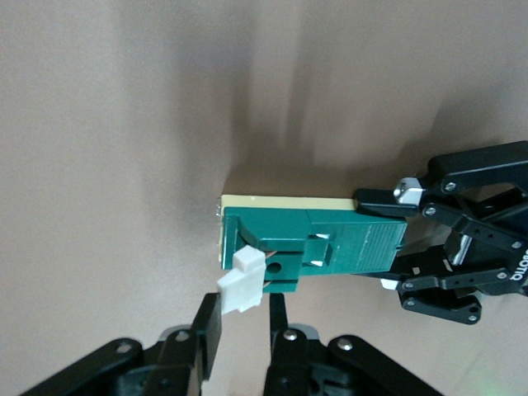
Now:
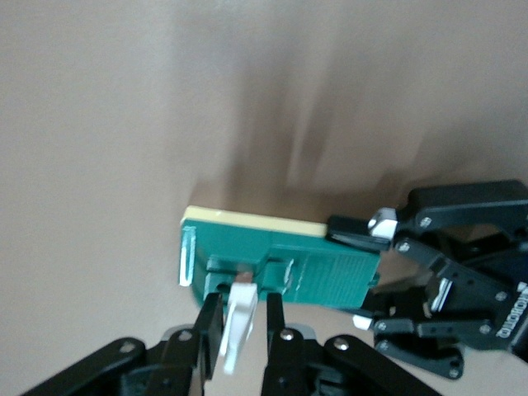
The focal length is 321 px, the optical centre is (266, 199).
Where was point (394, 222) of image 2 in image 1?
[420, 189]
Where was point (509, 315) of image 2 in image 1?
[521, 261]
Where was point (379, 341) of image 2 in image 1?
[405, 299]
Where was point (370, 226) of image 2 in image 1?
[396, 195]
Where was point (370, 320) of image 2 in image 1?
[396, 281]
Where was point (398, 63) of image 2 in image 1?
[417, 40]
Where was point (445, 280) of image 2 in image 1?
[465, 236]
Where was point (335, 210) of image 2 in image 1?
[360, 183]
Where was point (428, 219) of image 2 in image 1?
[452, 184]
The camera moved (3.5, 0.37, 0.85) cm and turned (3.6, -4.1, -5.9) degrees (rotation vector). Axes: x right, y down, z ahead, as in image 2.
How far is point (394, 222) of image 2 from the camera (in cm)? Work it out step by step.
In image 1: (420, 189)
Lens distortion: small
Corrected for the turn = (420, 189) rotated by (-3.6, 4.1, 5.9) degrees = (449, 227)
Parallax in x = 449 - 394 = 55 px
Pixels from centre = 449 - 266 = 183 px
Depth = (focal length * move right - pixels from centre * move ahead) / parallax = (321 * 3.5 - 183 * 0.85) / 55 = (1123.5 - 155.55) / 55 = 967.95 / 55 = 17.6 cm
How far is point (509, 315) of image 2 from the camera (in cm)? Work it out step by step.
In image 1: (521, 261)
Lens distortion: small
Corrected for the turn = (521, 261) rotated by (-3.6, 4.1, 5.9) degrees = (556, 316)
Parallax in x = 556 - 509 = 47 px
Pixels from centre = 556 - 266 = 290 px
Depth = (focal length * move right - pixels from centre * move ahead) / parallax = (321 * 3.5 - 290 * 0.85) / 47 = (1123.5 - 246.5) / 47 = 877 / 47 = 18.7 cm
